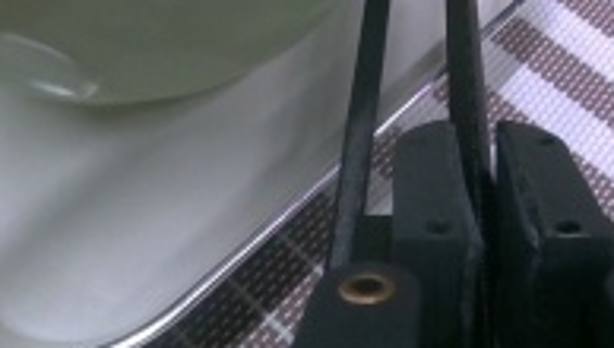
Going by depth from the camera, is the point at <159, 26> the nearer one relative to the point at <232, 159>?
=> yes
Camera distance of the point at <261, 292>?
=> roughly 131 mm
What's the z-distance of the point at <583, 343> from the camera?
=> roughly 74 mm
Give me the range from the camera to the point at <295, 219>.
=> roughly 138 mm
